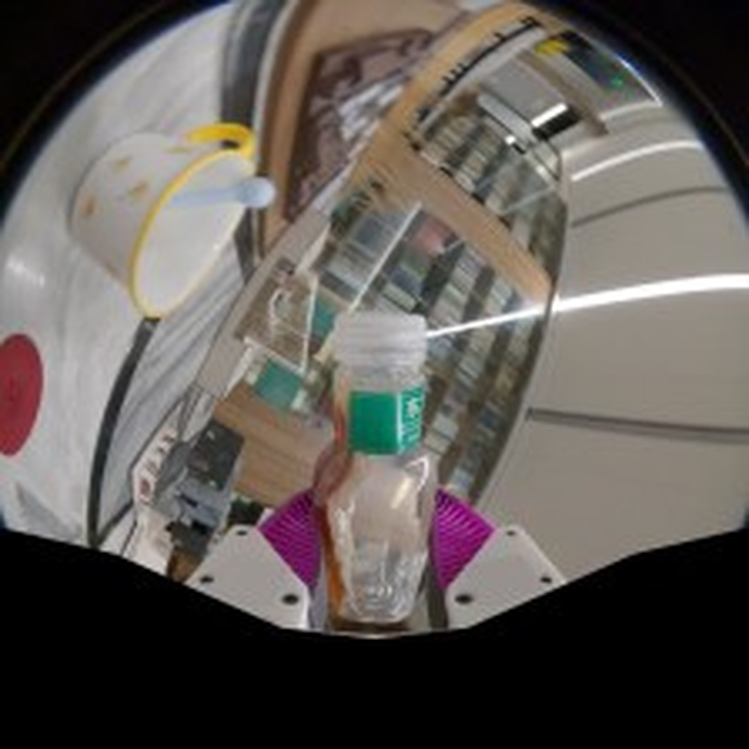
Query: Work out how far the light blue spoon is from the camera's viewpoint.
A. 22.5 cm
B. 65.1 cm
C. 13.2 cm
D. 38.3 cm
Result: C.
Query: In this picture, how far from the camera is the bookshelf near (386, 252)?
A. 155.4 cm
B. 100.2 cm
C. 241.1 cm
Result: C.
